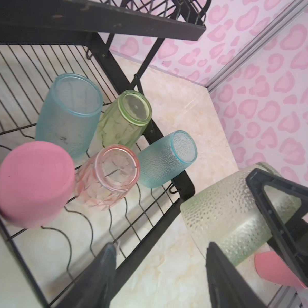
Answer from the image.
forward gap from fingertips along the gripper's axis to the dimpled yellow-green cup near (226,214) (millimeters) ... 56
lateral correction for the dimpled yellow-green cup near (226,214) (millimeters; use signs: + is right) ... 61
